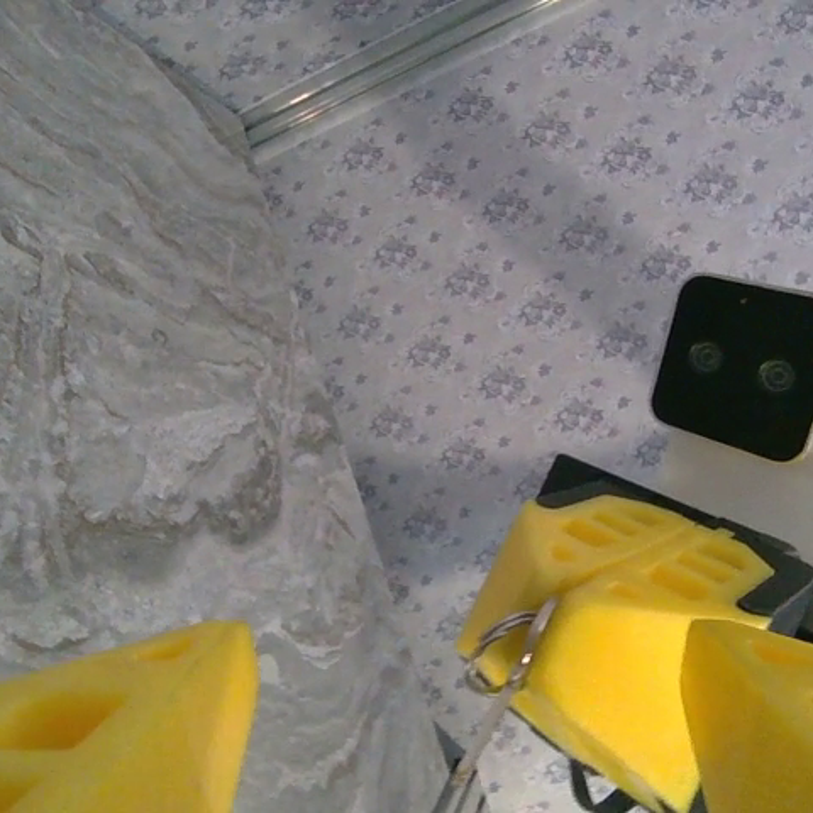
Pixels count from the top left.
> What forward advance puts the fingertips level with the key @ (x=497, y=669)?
Close to 0.9 cm.
